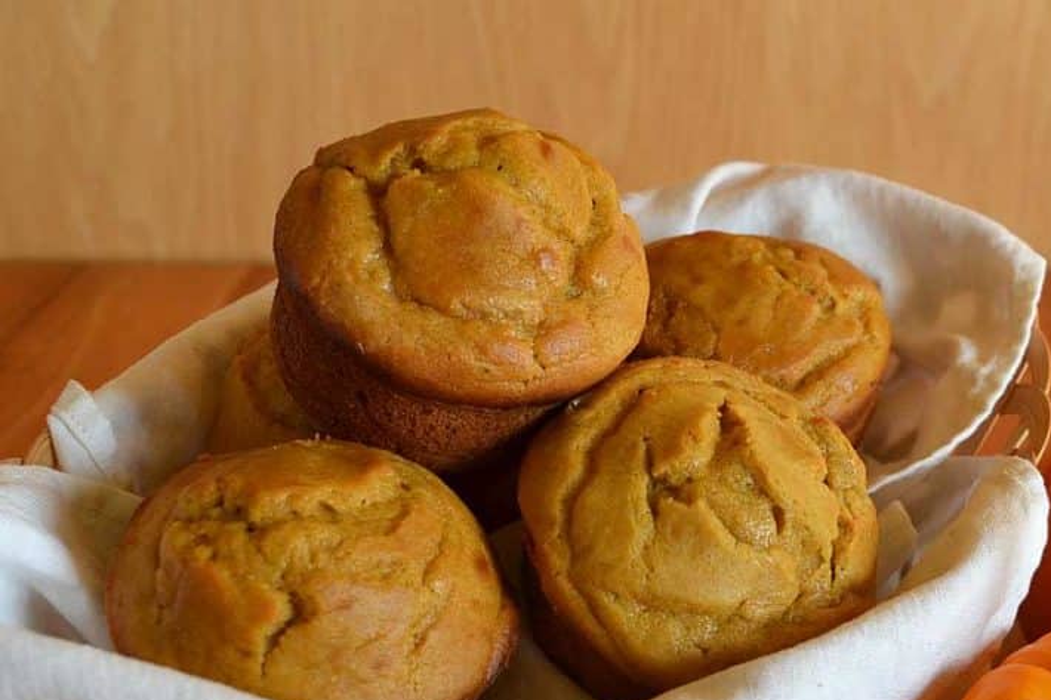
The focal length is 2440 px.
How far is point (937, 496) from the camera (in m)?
0.547
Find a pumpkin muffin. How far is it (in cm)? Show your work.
Location: (316, 583)
Edges: (122, 548), (515, 620)
Size in pixels = sqrt((515 - 122)^2 + (620 - 548)^2) = 400 px
Actual size: about 7.5 cm
Distance = focal length * actual size / size in pixels = 2440 * 7.5 / 400 = 45.8 cm
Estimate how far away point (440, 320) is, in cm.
47.4
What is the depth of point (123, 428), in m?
0.527
